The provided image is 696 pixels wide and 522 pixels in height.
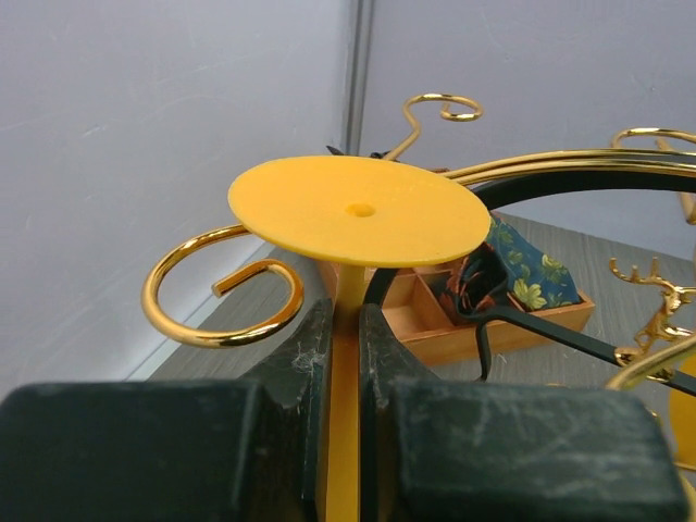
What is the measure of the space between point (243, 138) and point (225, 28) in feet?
0.377

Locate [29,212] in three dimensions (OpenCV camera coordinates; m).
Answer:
(-0.207, -0.033, 0.274)

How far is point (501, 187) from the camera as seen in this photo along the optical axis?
171 mm

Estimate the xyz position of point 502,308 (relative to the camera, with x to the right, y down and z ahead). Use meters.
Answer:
(0.075, 0.022, 0.206)

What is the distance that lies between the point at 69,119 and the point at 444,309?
34.7cm

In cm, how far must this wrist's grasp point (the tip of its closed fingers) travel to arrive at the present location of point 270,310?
33.9

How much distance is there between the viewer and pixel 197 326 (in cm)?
45.1

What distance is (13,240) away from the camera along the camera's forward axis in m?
0.269

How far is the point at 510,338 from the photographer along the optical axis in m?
0.443

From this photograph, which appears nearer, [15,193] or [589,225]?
[15,193]

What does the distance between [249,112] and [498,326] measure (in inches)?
13.97

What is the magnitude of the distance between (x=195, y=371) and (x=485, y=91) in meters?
0.588

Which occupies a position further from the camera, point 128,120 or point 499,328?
point 499,328

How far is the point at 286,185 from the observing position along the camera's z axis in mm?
125

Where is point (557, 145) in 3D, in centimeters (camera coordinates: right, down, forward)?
(33.4, -18.8, 67.4)

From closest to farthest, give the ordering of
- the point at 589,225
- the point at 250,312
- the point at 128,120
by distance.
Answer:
1. the point at 128,120
2. the point at 250,312
3. the point at 589,225

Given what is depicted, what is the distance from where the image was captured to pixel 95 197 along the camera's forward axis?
31.8cm

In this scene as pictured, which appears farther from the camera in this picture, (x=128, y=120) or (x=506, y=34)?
(x=506, y=34)

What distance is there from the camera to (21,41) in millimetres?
243

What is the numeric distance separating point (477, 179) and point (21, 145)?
26.9 centimetres

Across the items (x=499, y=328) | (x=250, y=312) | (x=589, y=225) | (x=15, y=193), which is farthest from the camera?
(x=589, y=225)

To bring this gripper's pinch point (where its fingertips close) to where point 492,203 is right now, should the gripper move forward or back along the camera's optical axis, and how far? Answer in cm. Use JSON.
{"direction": "forward", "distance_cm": 2.7}

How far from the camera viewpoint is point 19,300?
0.283 meters

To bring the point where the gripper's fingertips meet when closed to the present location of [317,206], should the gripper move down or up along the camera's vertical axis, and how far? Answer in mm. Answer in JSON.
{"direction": "up", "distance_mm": 32}

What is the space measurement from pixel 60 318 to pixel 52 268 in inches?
1.65

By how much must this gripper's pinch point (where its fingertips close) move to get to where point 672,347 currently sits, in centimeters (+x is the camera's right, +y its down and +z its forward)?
(13.0, 1.6, 1.6)

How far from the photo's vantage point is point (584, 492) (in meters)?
0.029
